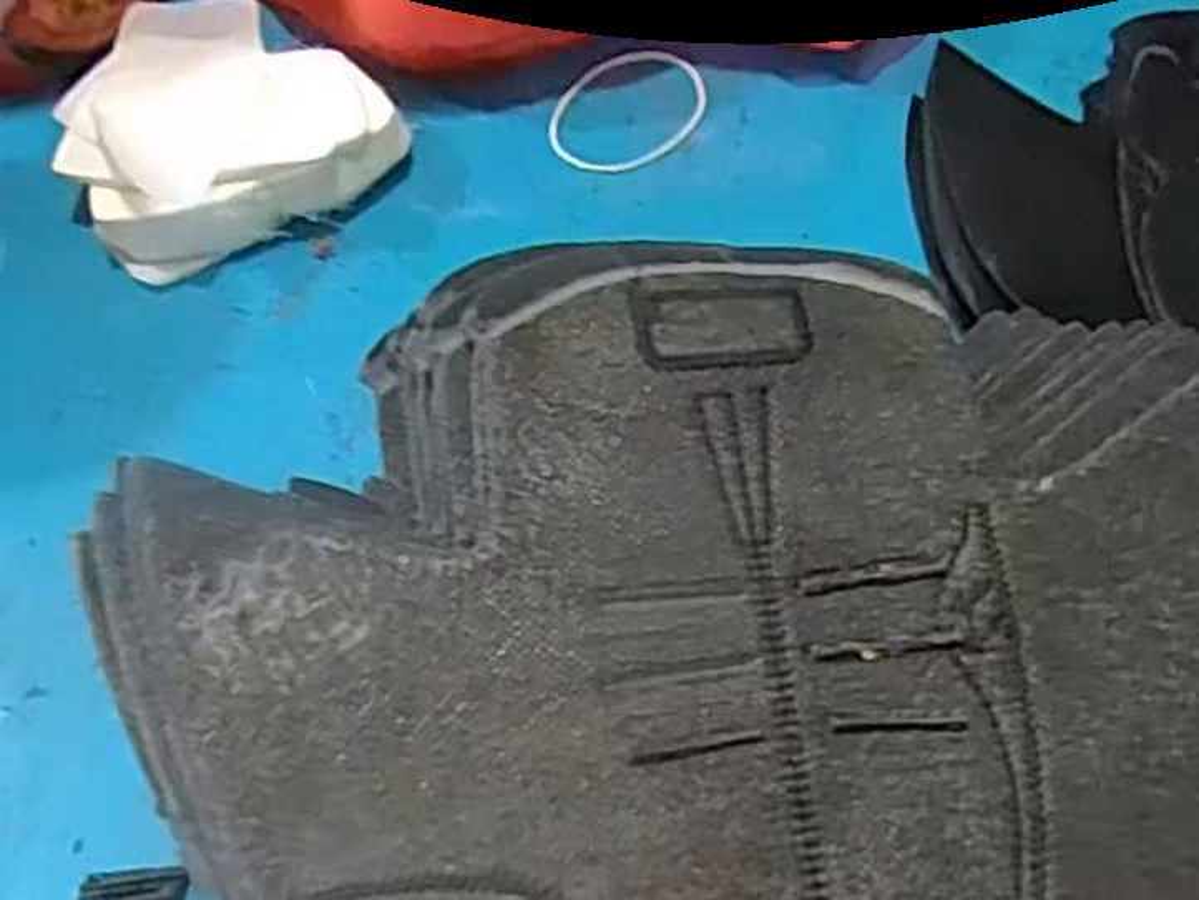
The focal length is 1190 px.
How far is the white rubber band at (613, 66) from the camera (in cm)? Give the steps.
Opposite edges: (552, 111), (706, 111)
True size ~ 5.4 cm
Size in the image = 706 - 552 = 154 px
Distance from the camera = focal length * true size / size in the image = 1190 * 5.4 / 154 = 41.7 cm
